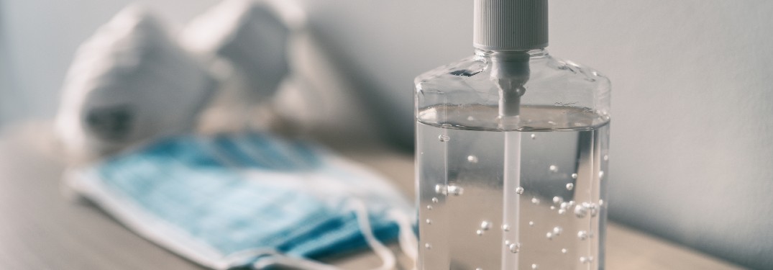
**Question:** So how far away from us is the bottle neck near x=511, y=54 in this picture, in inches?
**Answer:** About 15.0 in.

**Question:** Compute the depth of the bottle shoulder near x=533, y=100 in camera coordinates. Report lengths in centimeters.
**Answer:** About 38.4 cm.

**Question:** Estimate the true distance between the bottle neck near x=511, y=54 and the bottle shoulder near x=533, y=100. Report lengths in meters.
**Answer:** About 0.018 m.

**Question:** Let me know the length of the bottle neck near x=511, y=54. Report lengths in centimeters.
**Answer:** About 2.5 cm.

